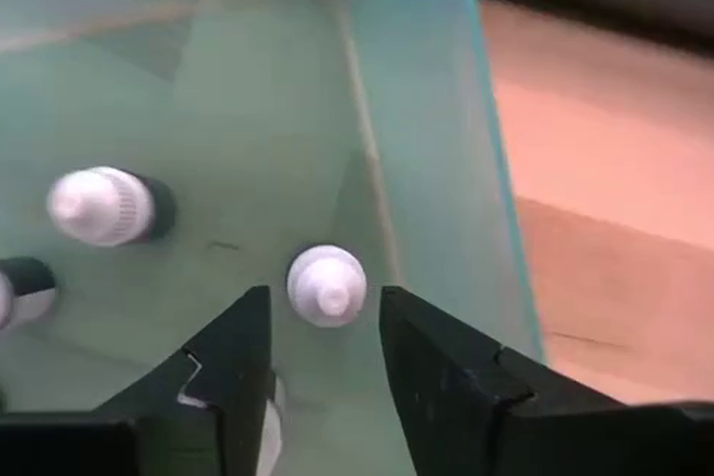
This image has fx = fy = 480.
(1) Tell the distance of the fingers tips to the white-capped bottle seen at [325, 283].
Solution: About 1.3 cm.
